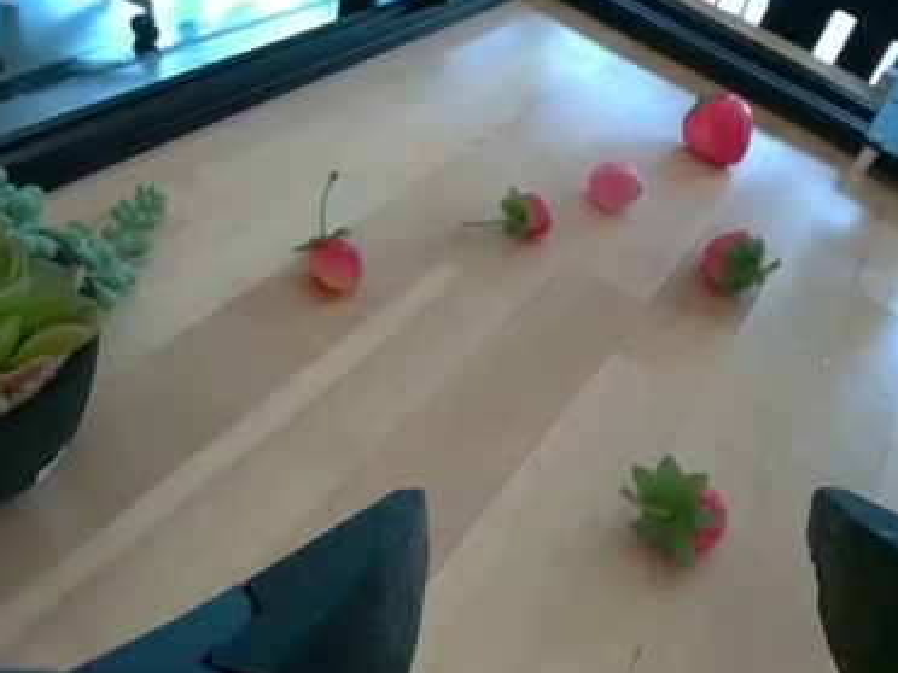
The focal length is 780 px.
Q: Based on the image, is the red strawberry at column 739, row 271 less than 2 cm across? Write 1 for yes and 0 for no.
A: 0
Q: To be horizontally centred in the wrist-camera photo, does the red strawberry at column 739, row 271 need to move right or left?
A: Left
